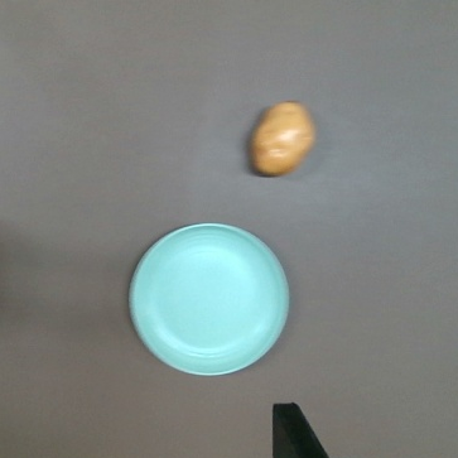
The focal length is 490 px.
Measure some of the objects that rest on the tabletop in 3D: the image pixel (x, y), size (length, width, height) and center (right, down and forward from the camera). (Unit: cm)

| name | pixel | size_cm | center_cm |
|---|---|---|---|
| brown potato | [285, 133] | [9.2, 6.8, 4.9] | [6.4, -11.0, 62.3] |
| turquoise plate | [208, 299] | [20.1, 19.2, 1.7] | [-2.6, 9.3, 64.3] |

